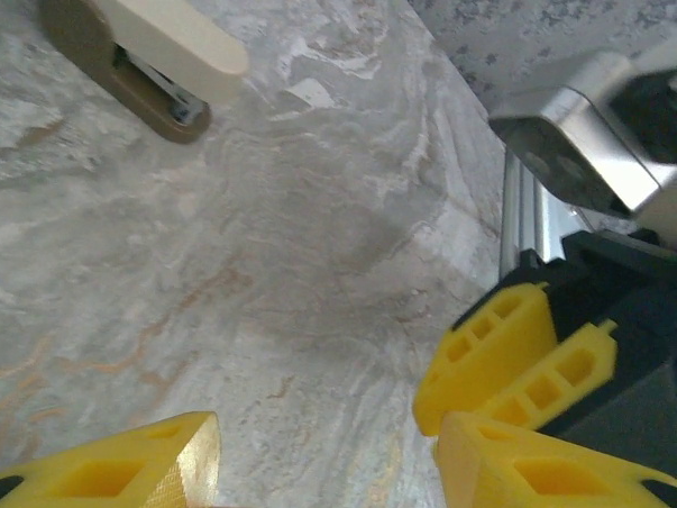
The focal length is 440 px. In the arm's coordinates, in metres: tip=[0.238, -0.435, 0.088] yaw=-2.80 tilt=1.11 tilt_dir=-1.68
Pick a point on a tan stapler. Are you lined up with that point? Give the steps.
Tan stapler: at (158, 55)
Going straight down, the gripper lands at: (184, 459)
Error right in the picture ≈ -0.046 m
Error up in the picture ≈ 0.122 m
Picture right, in the arm's axes = (cos(yaw), sin(yaw)) = (cos(-2.80), sin(-2.80)) = (-0.942, -0.335)
Picture up, in the arm's axes = (-sin(yaw), cos(yaw)) = (0.335, -0.942)
Move = error right * picture right + error up * picture up = -0.046 * (-0.942, -0.335) + 0.122 * (0.335, -0.942) = (0.084, -0.100) m
Target = tip + move = (0.238, -0.435) + (0.084, -0.100) = (0.322, -0.535) m
Distance to move = sqrt(0.084^2 + (-0.100)^2) = 0.131 m
Lined up (within 0.02 m)? 0.131 >= 0.02, so no
